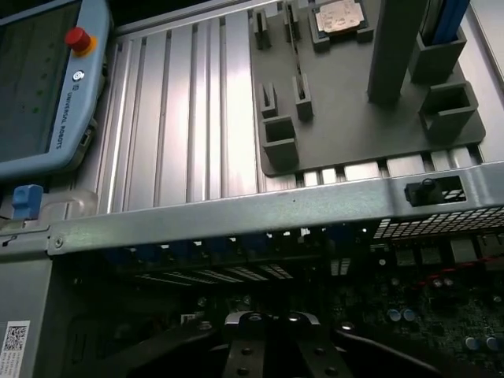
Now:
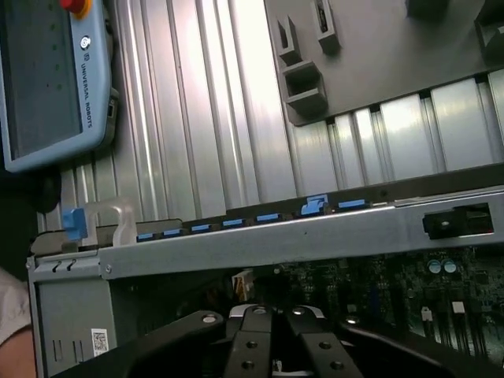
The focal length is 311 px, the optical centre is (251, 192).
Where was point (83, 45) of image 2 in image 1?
[76, 77]
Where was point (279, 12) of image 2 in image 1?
[265, 81]
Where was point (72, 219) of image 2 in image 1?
[28, 193]
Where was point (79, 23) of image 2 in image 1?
[77, 59]
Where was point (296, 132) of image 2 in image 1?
[266, 182]
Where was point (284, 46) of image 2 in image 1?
[266, 104]
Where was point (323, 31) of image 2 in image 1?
[301, 98]
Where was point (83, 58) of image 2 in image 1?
[71, 88]
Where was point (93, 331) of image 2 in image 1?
[10, 324]
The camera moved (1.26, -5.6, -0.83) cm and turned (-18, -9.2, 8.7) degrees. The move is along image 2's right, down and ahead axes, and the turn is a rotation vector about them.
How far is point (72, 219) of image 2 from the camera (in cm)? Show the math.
Match in image 1: (28, 193)
Lens distortion: small
Corrected for the turn = (28, 193) rotated by (18, 9.2, -8.7) degrees = (86, 126)
Parallax in y = 126 - 219 = -93 px
Pixels from centre = 126 - 192 = -66 px
Depth = (focal length * move down - pixels from centre * move ahead) / parallax = (311 * (-5.6) - (-66) * (-0.83)) / (-93) = (-1741.6 - 54.78) / (-93) = -1796.38 / (-93) = 19.3 cm
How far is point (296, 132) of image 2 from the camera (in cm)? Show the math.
Match in image 1: (266, 182)
Lens distortion: small
Corrected for the turn = (266, 182) rotated by (18, 9.2, -8.7) degrees = (310, 72)
Parallax in y = 72 - 132 = -60 px
Pixels from centre = 72 - 192 = -120 px
Depth = (focal length * move down - pixels from centre * move ahead) / parallax = (311 * (-5.6) - (-120) * (-0.83)) / (-60) = (-1741.6 - 99.6) / (-60) = -1841.2 / (-60) = 30.7 cm
